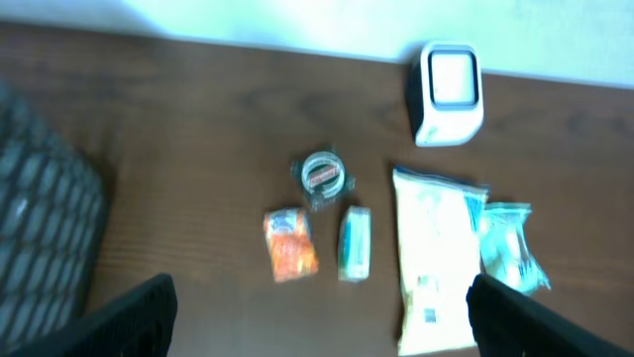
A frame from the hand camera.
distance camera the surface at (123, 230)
Somewhere near 38.9 centimeters.

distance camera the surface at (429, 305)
Somewhere near 35.9 centimeters.

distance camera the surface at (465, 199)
Somewhere near 39.1 centimeters.

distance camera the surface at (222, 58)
Somewhere near 48.8 centimeters.

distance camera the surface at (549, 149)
Somewhere near 50.3 centimeters.

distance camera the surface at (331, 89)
Somewhere near 49.2 centimeters.

